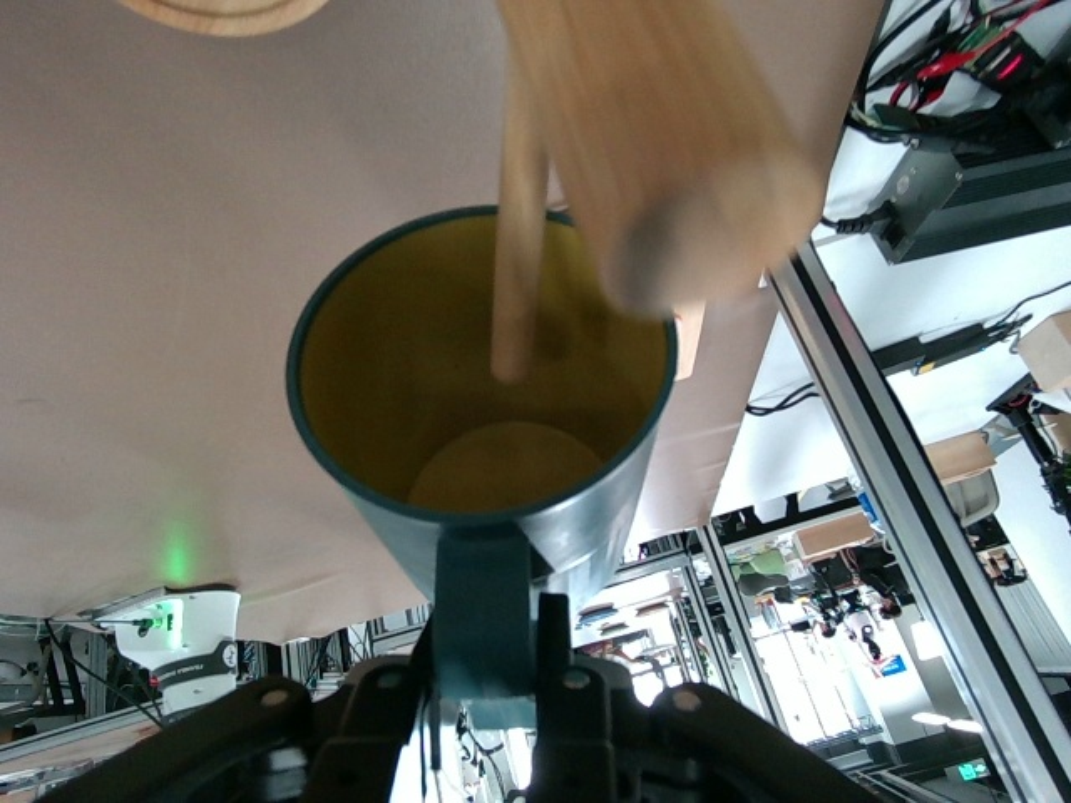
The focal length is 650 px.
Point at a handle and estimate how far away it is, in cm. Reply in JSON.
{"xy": [522, 183], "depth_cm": 12.5}
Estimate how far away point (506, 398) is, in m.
0.208
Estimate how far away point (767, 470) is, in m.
1.431
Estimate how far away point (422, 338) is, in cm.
17.8
